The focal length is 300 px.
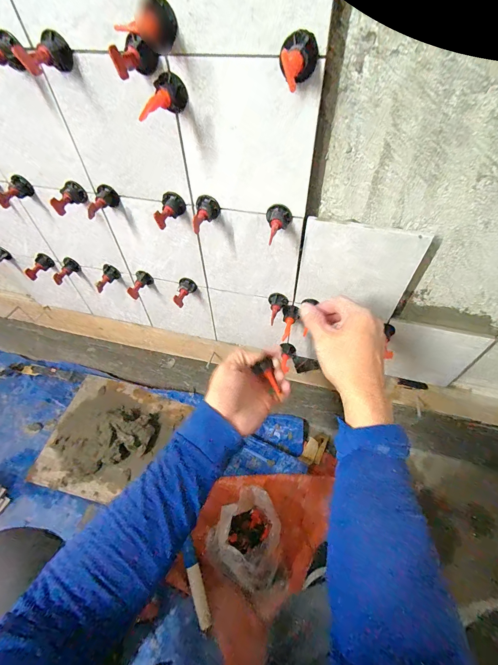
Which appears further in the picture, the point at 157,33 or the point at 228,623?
the point at 228,623

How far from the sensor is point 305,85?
0.273 meters

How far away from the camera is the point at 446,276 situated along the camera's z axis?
0.408 meters

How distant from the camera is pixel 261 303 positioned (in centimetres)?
51.6

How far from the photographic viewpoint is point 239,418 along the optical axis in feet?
1.183

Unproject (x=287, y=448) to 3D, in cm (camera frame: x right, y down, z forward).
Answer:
(11.2, 33.6, 86.5)

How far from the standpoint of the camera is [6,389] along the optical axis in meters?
1.018

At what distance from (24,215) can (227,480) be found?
746 mm

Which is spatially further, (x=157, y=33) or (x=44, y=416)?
(x=44, y=416)

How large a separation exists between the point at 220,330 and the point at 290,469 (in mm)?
463

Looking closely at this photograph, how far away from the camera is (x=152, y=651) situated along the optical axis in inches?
24.04

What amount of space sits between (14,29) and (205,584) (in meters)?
0.966

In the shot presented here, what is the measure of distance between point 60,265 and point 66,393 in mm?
574

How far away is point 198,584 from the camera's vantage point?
676mm

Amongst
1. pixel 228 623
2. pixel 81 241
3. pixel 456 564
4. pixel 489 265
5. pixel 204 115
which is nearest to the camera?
pixel 204 115

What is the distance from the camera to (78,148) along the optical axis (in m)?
0.386

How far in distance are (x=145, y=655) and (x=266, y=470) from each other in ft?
1.437

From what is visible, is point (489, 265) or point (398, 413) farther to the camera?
point (398, 413)

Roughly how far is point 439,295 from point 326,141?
0.272 meters

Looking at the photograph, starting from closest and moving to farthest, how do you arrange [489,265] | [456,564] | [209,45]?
1. [209,45]
2. [489,265]
3. [456,564]

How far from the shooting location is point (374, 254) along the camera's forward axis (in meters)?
0.392

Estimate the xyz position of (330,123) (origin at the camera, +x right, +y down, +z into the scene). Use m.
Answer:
(0.085, -0.216, 0.308)

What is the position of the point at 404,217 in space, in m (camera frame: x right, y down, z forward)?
(0.191, -0.140, 0.364)
